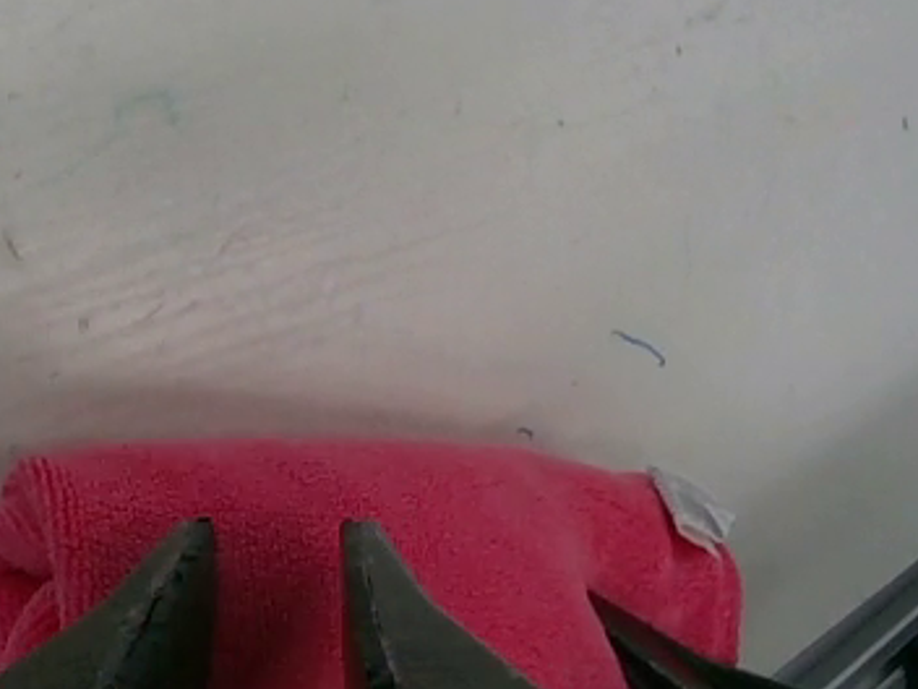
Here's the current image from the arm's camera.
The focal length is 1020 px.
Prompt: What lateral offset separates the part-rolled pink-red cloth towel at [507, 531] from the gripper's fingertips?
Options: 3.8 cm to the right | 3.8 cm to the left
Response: 3.8 cm to the right

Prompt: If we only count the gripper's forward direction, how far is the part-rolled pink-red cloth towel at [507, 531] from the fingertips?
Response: 1.3 cm

